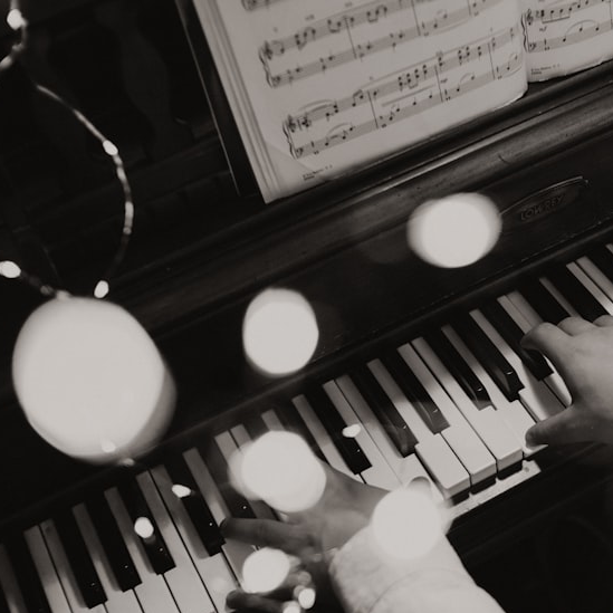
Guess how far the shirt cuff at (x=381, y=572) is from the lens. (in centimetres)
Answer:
88.0
